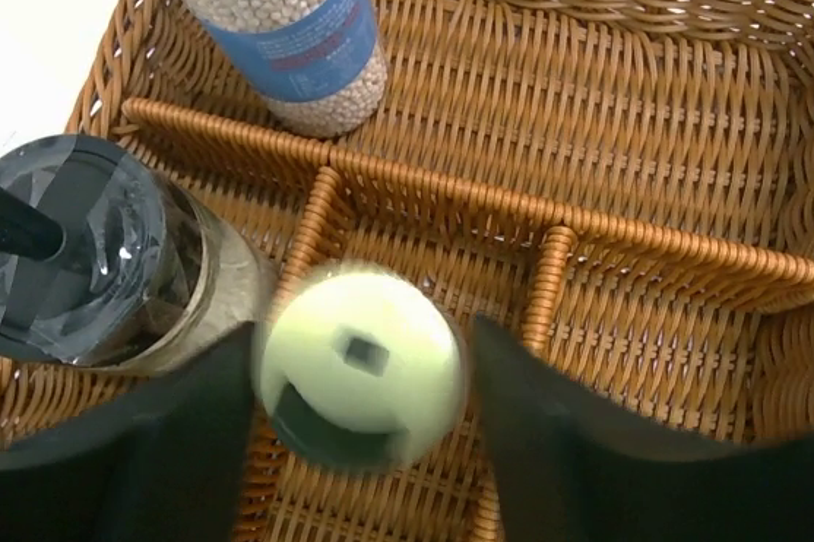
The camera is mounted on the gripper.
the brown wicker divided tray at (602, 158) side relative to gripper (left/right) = right
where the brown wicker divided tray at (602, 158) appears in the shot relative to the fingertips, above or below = above
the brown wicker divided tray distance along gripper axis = 4 inches
